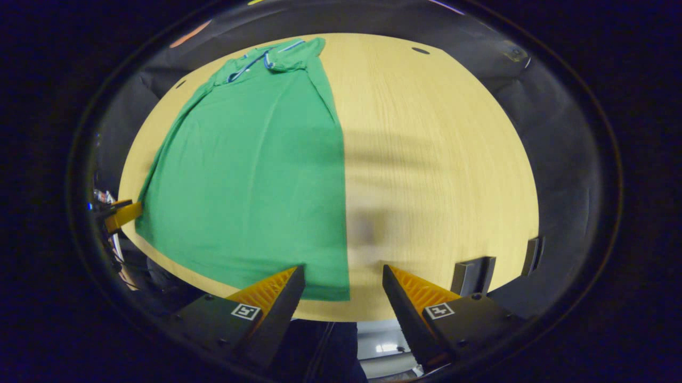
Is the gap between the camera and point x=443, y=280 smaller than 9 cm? No.
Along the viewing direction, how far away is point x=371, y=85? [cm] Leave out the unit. 19.1
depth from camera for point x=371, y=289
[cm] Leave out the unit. 13.5
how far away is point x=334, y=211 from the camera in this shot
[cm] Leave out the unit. 15.0
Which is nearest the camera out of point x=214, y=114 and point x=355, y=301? point x=355, y=301
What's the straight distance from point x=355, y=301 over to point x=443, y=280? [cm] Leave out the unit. 9.3
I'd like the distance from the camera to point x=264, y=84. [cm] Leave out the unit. 19.4
